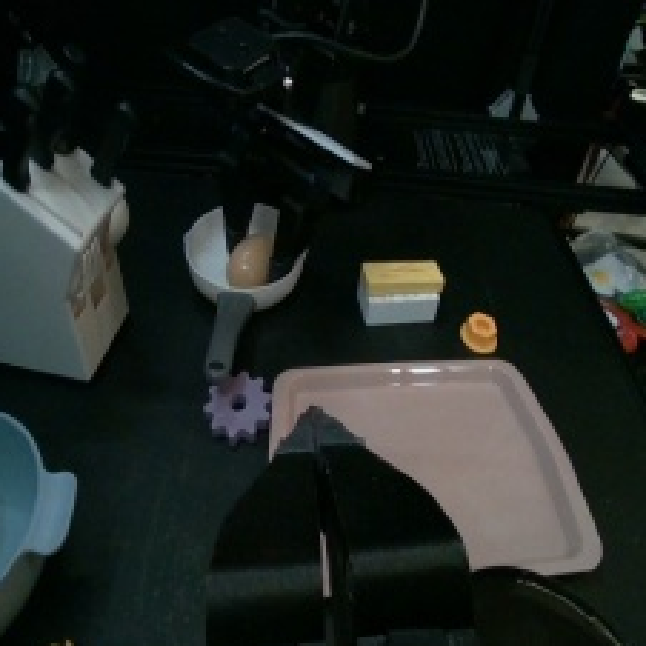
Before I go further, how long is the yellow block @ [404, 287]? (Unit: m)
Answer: 0.075
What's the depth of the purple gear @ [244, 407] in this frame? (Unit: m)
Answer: 0.350
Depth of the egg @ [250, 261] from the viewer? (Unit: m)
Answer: 0.386
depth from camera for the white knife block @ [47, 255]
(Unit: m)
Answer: 0.296
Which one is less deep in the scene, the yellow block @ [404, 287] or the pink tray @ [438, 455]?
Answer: pink tray
